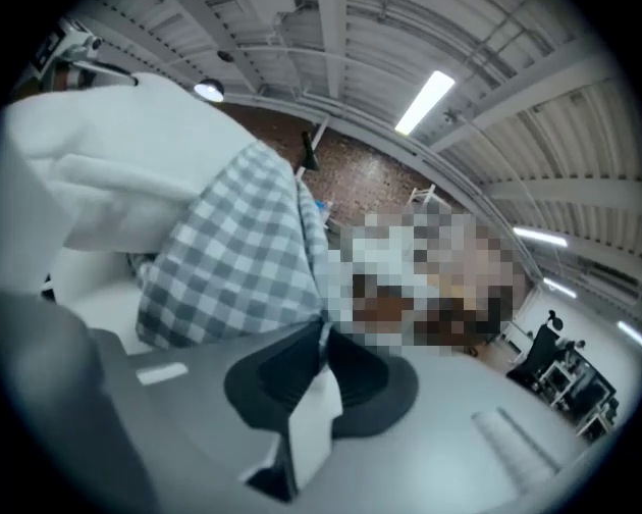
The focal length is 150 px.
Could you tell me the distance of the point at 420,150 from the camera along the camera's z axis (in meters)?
2.065

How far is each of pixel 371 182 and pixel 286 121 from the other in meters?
2.134

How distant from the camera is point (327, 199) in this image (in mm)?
2827

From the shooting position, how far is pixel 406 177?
2.528 meters

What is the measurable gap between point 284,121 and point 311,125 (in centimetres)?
58.0

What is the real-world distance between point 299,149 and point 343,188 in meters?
1.188

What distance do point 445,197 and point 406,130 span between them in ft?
6.031

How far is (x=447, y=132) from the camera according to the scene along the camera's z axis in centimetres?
137.7

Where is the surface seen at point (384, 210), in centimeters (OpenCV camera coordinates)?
(123.1, -89.2, 276.0)

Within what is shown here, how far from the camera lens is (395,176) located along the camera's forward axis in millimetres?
2551

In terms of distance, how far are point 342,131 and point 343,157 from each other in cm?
54.1

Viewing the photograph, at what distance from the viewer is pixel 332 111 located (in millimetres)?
2113

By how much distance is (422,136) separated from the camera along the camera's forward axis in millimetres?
2028

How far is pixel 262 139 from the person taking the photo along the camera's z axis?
8.543 feet

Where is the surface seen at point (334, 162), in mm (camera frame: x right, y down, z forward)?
(255, -1783, 2612)

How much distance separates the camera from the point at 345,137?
244.2cm

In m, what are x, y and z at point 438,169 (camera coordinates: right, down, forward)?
(2.360, -1.726, 2.343)
